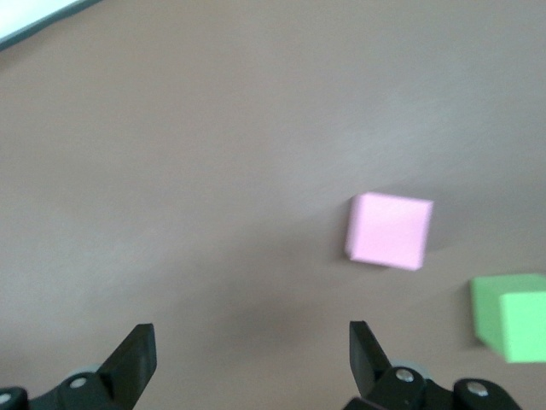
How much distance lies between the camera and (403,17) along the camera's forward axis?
345 mm

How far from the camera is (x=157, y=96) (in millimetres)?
385

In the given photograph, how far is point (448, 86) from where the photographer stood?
1.116 ft

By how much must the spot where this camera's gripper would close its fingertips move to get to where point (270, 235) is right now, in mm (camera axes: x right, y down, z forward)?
(5, -27, 205)

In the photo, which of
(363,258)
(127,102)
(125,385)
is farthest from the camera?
(127,102)

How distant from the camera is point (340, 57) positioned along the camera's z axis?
355 mm

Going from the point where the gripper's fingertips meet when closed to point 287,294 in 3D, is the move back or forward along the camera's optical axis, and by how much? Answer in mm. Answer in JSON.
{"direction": "forward", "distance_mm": 203}

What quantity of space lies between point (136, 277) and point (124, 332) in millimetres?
70

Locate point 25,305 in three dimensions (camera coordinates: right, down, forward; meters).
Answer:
(-0.316, 0.125, 0.414)

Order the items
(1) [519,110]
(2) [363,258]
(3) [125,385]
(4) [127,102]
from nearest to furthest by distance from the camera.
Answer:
(3) [125,385] → (2) [363,258] → (1) [519,110] → (4) [127,102]

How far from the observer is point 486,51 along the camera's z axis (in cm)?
33.4

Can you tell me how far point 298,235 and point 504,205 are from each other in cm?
21.4

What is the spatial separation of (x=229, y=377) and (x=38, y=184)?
33.2 cm

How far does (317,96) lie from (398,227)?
167mm

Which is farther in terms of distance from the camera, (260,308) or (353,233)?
(260,308)

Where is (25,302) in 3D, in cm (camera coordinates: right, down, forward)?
(-31.6, 12.2, 41.4)

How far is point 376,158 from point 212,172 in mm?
182

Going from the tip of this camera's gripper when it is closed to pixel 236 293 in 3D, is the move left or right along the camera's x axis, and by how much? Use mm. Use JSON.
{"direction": "left", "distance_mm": 33}

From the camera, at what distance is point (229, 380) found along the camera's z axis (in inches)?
14.87

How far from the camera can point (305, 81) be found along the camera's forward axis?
14.21 inches

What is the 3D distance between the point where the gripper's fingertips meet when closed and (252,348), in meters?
0.234

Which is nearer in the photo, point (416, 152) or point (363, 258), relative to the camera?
point (363, 258)

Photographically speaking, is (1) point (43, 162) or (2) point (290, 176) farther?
(1) point (43, 162)

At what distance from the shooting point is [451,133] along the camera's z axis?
1.118 ft

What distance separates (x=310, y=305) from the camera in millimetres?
364

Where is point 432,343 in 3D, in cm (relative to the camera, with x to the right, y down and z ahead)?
(16.7, 14.5, 34.6)

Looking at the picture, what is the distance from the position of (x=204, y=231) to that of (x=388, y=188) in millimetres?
210
